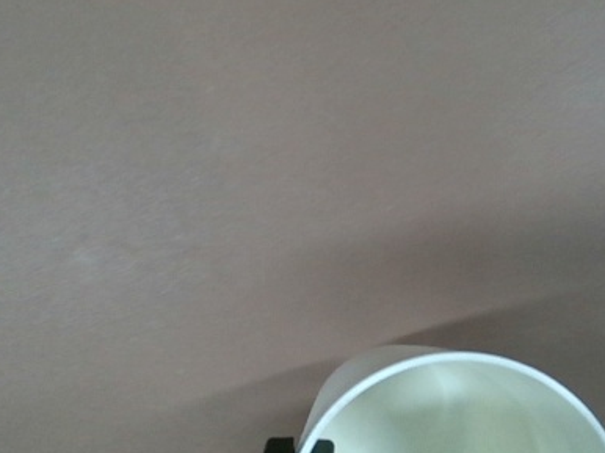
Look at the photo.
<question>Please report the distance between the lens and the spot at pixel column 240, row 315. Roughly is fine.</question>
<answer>24 cm.</answer>
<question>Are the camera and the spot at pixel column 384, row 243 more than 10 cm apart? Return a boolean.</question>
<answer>True</answer>
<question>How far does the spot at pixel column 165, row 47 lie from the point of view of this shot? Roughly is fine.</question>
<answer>24 cm.</answer>
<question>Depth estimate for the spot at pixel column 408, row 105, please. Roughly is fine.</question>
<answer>24 cm.</answer>
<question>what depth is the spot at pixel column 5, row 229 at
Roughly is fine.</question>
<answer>24 cm.</answer>
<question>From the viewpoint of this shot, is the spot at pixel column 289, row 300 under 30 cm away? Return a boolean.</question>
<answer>True</answer>
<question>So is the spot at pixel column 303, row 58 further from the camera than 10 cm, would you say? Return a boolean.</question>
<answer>True</answer>
